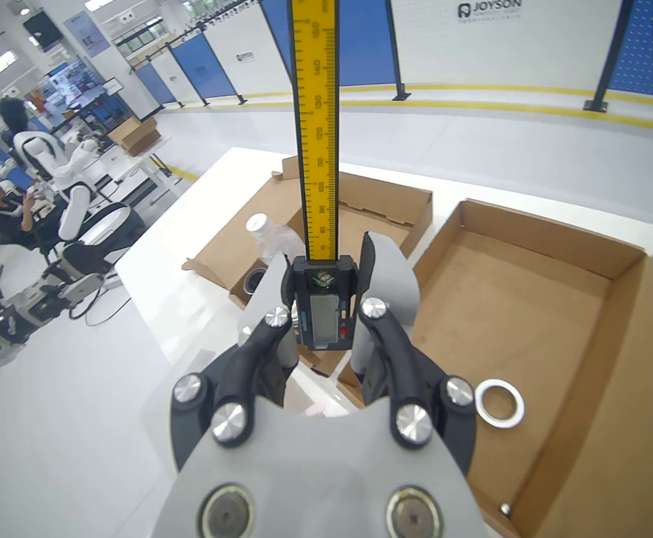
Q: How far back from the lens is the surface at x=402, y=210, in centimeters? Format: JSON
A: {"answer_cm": 42.9}
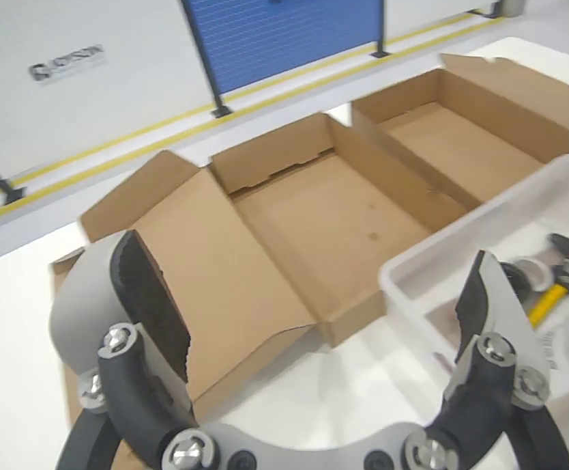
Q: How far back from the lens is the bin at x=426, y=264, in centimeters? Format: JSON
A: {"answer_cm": 32.7}
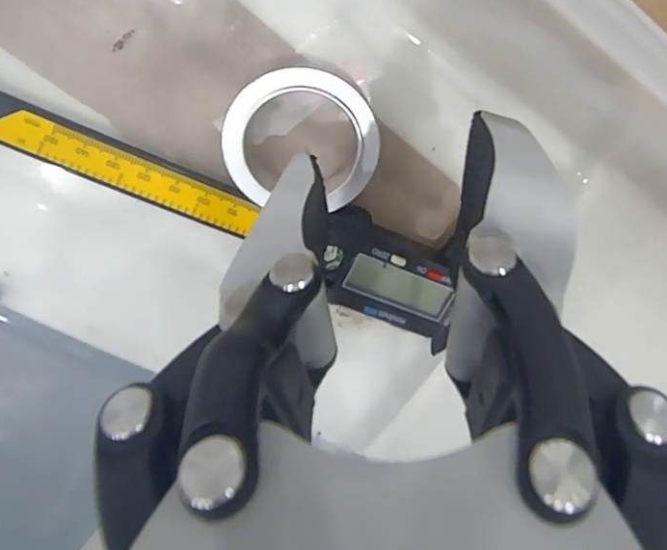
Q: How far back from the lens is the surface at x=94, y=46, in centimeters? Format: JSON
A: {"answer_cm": 13.9}
